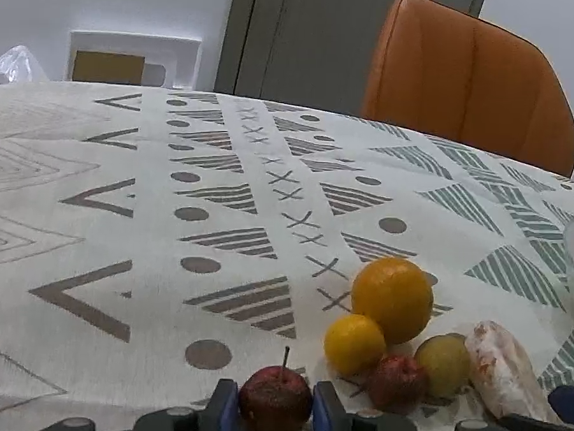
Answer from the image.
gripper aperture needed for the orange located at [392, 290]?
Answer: 3.8 centimetres
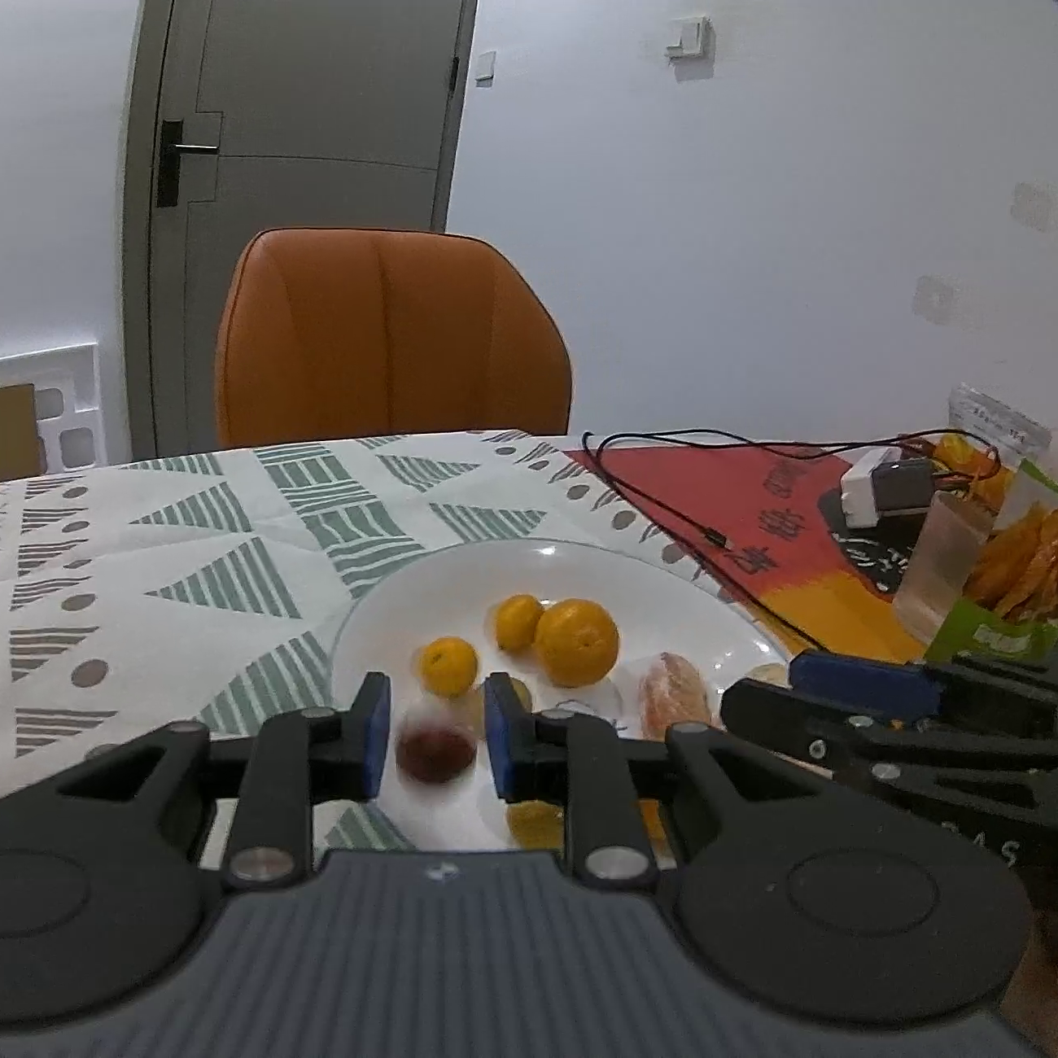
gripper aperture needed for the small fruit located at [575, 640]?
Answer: 3.7 centimetres
